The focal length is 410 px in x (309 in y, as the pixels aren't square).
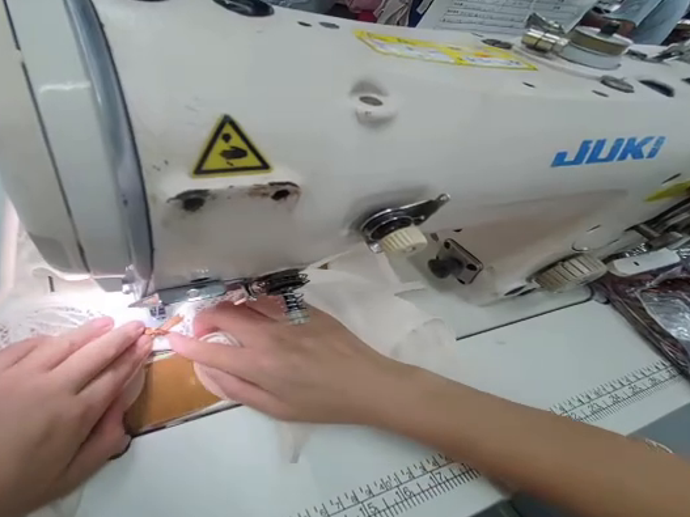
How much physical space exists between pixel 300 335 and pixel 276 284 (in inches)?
2.41

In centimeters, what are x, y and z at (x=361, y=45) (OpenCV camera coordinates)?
(0.4, -9.0, 13.6)

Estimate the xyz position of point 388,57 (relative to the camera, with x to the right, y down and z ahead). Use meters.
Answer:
(0.012, -0.085, 0.138)

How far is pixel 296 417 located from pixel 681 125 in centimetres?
26.5

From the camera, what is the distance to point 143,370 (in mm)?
244

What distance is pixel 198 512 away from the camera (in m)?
0.20

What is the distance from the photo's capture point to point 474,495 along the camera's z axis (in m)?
0.26

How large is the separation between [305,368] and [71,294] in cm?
19.1

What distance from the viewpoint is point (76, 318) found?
0.25 m

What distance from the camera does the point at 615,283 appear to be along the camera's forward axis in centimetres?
45.7

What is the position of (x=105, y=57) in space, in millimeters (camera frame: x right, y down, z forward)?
(-53, -60, 84)

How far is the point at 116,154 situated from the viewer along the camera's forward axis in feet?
0.29

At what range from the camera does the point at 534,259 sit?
0.32 m

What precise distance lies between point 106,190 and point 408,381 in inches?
8.50

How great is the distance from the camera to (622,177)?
218 mm

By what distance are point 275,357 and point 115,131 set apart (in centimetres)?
18.5

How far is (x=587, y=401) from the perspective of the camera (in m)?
0.35
